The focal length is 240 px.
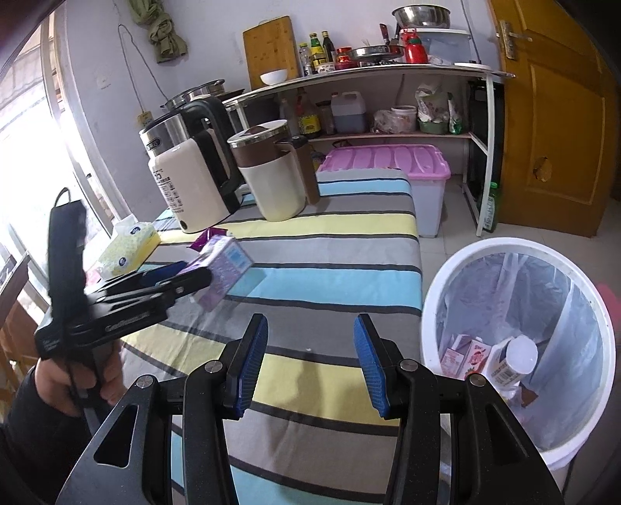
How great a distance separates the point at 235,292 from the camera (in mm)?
263

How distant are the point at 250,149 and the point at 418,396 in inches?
12.01

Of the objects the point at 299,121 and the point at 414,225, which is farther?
the point at 299,121

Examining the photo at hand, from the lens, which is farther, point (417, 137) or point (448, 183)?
point (448, 183)

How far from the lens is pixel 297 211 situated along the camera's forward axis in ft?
1.16

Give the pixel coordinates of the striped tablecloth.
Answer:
(330, 248)

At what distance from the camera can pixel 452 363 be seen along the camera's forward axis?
22.3 centimetres

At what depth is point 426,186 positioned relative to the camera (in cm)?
77.5

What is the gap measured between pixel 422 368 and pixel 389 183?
343mm

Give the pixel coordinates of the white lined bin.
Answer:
[431, 310]

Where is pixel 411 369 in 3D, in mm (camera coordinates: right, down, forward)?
(37, 39, 75)

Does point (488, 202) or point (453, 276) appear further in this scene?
point (488, 202)

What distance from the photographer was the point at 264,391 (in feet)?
0.56

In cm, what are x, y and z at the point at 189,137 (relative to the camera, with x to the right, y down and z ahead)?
(-19.7, -20.3, 32.0)

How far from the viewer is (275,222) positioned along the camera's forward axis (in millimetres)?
357

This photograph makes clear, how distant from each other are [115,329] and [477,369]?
0.36 m

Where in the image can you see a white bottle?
(512,361)

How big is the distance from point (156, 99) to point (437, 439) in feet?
5.96

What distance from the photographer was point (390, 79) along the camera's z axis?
0.91 metres

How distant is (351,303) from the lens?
21.5 cm
